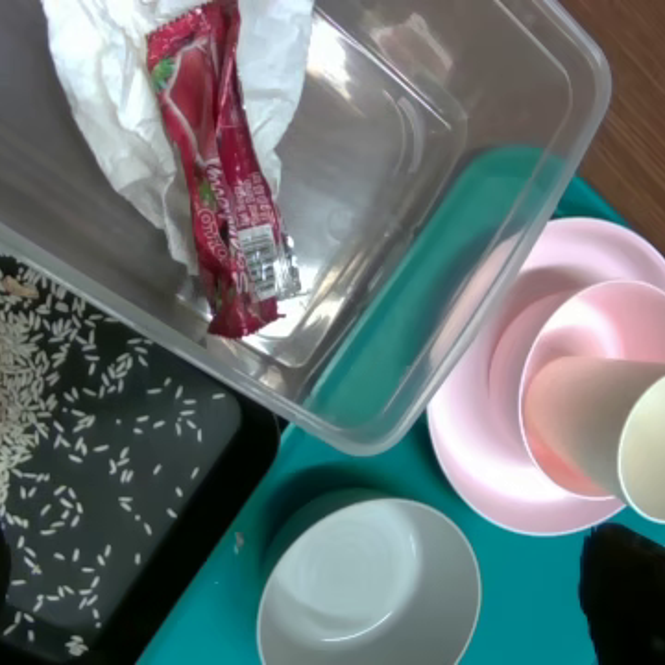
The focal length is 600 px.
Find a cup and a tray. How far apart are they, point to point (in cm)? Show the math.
Cup: pixel (641, 422), depth ≈ 27.5 cm
Tray: pixel (531, 612), depth ≈ 38.6 cm
Gap in the image plane ≈ 14.0 cm
Depth gap = 38.6 − 27.5 = 11.1 cm
Straight-line distance = √(gap in the image plane² + depth gap²) = √(14.0² + 11.1²) = 17.9 cm
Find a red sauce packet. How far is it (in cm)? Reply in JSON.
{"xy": [244, 259], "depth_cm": 27.0}
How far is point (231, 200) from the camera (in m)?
0.26
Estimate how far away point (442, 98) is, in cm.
31.6
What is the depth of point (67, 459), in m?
0.29
